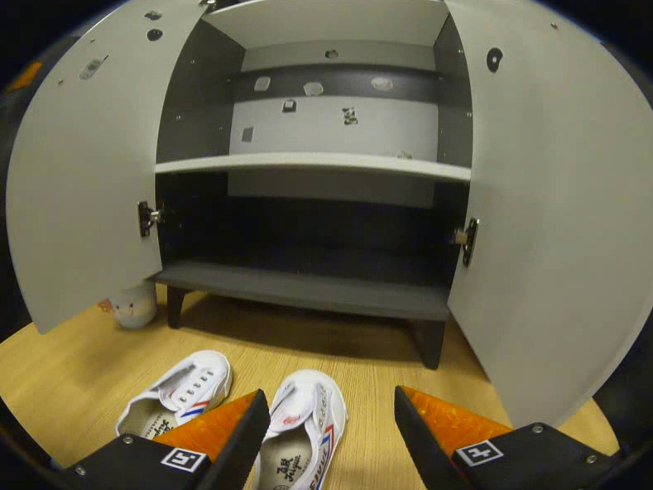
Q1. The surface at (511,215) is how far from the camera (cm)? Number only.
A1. 19

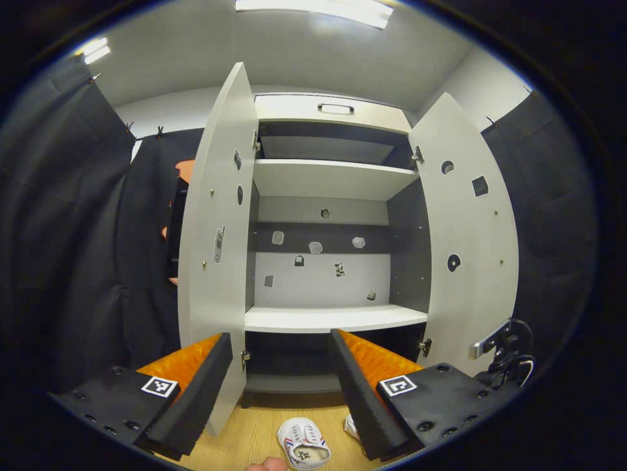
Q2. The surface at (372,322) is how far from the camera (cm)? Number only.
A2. 45

